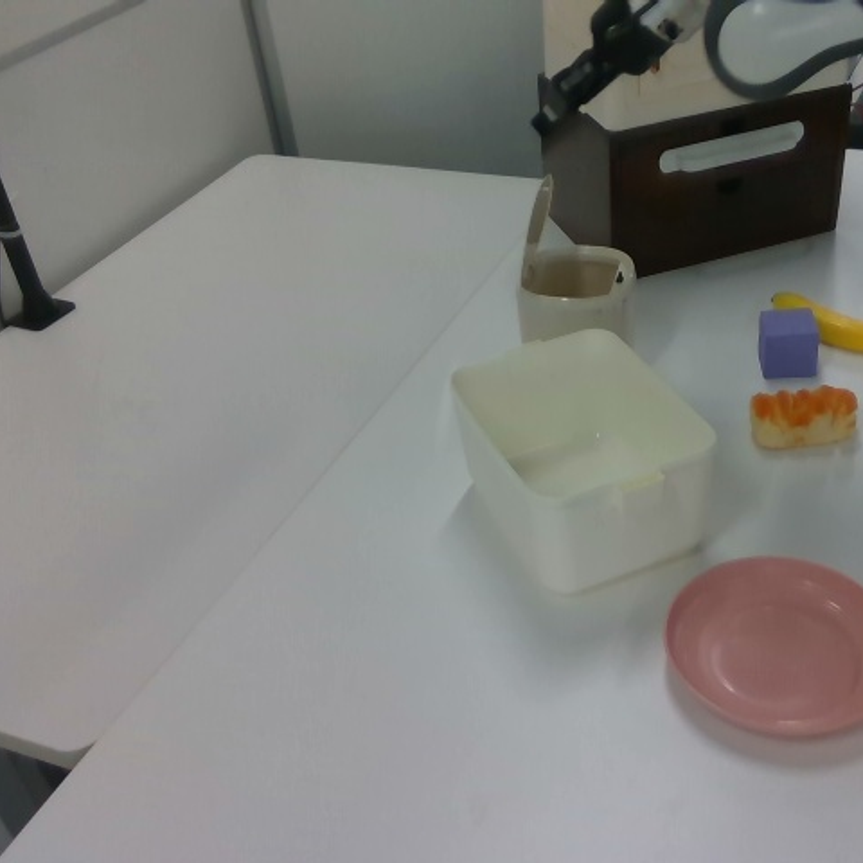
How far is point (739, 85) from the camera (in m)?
0.91
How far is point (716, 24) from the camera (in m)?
0.90
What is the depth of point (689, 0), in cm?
97.3
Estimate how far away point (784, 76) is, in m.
0.89
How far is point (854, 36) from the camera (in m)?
0.86
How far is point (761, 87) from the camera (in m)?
0.90
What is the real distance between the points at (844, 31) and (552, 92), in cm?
31.0
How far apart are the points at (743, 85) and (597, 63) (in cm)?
18.9
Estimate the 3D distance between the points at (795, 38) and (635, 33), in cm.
19.3
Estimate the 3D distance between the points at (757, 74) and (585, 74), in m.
0.22
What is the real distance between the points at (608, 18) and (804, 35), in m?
0.23
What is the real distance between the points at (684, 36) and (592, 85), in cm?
11.1
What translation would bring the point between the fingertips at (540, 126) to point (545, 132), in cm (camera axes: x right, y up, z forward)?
0.6, -0.8, -0.9
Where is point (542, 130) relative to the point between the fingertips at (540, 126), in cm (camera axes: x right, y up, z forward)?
0.2, -0.8, -1.5
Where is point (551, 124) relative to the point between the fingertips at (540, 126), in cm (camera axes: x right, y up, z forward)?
1.1, -0.3, -1.6
